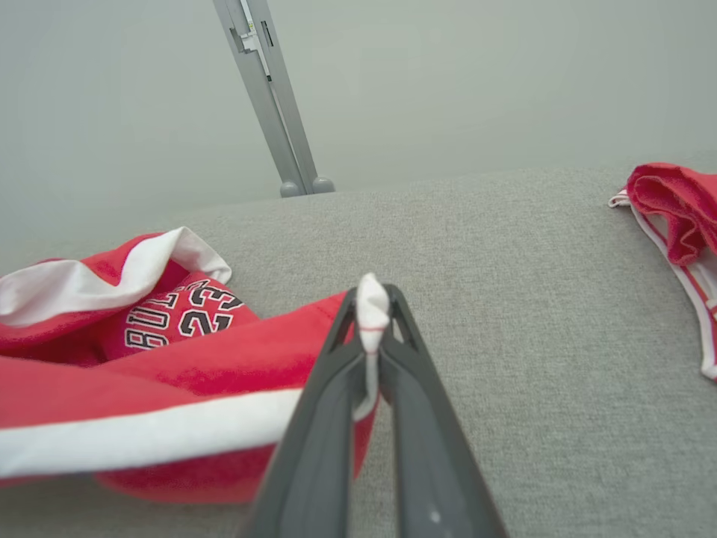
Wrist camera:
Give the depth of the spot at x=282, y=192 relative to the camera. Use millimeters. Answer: Roughly 731 millimetres.
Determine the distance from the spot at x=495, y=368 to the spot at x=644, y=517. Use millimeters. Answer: That's roughly 78 millimetres.
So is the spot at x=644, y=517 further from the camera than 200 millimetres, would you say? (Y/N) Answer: N
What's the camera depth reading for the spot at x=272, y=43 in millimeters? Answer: Somewhere near 568 millimetres.
